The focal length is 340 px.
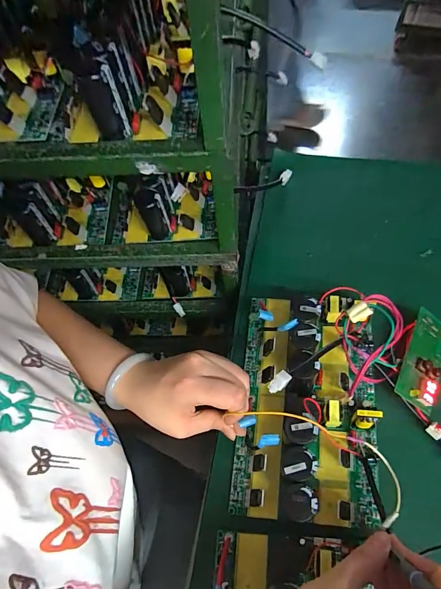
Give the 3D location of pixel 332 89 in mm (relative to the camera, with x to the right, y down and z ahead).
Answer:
(664, -1082, 2240)

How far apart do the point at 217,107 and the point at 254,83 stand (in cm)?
41.8

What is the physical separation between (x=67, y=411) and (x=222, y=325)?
0.975 ft

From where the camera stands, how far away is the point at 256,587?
23.8cm

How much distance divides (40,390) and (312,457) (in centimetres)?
21.7

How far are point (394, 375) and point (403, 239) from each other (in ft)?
0.661

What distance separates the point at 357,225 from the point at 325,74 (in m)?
2.172

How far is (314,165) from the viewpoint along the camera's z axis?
0.555m

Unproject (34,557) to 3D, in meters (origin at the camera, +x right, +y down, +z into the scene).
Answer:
(-0.120, 0.171, 0.192)

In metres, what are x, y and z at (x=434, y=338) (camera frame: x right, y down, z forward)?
(0.231, 0.052, 0.346)

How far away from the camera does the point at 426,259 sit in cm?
43.0

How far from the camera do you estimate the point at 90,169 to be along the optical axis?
14.19 inches

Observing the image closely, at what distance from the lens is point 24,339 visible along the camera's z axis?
0.903 feet

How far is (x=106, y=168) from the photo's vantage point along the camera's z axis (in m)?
0.359

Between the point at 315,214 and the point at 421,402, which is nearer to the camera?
the point at 421,402

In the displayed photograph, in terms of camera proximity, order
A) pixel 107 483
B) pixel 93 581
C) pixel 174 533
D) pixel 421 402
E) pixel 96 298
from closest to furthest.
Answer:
pixel 93 581, pixel 107 483, pixel 421 402, pixel 174 533, pixel 96 298

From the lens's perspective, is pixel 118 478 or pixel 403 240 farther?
pixel 403 240

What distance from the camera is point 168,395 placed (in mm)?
277

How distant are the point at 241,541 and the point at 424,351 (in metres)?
0.262

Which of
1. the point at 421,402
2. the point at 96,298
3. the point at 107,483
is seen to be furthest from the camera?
the point at 96,298

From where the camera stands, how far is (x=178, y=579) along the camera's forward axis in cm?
40.2

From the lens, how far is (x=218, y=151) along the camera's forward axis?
0.337 meters

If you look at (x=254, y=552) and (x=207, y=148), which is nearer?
(x=254, y=552)
